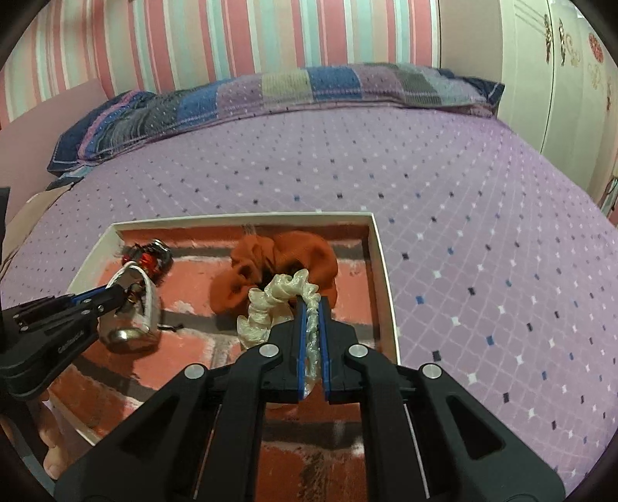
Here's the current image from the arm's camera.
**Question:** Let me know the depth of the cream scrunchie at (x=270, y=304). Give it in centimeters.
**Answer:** Looks like 12.6cm.

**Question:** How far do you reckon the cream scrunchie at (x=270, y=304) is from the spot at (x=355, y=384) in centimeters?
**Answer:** Best guess: 7.4cm.

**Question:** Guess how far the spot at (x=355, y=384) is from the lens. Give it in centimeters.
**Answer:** It's roughly 6.2cm from the lens.

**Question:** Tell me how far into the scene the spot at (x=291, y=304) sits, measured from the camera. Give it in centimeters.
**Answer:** It's 12.4cm away.

